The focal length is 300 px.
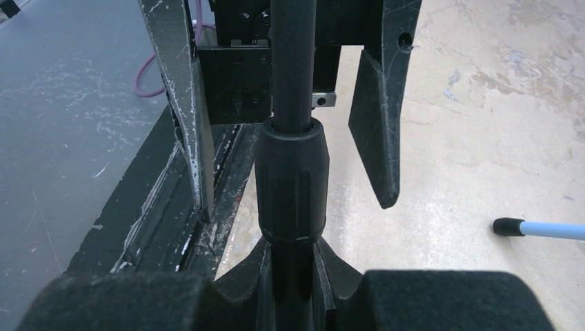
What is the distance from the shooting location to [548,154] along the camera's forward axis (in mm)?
373

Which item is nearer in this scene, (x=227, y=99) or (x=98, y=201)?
(x=227, y=99)

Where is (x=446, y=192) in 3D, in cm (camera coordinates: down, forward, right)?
(2.7, 34.8, 17.4)

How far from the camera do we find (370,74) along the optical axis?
5.93 inches

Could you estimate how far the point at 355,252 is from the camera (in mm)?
312

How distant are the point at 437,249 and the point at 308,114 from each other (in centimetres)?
28.2

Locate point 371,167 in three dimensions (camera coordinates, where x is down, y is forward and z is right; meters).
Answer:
(-0.001, 0.158, 0.039)

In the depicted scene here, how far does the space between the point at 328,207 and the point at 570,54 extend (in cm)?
48.4

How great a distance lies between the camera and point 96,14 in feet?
1.86

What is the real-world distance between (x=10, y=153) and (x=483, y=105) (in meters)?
0.64

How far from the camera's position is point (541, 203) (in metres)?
0.34

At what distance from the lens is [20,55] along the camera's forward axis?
49.7 centimetres

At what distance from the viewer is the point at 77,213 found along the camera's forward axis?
33.8 cm

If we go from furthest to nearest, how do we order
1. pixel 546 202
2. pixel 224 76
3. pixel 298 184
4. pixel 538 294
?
pixel 546 202 > pixel 538 294 > pixel 224 76 > pixel 298 184

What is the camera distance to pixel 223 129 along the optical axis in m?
0.41

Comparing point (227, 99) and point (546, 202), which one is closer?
point (227, 99)

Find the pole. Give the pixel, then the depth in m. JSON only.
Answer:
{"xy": [292, 173], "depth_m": 0.091}

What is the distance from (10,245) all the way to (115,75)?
0.27 meters
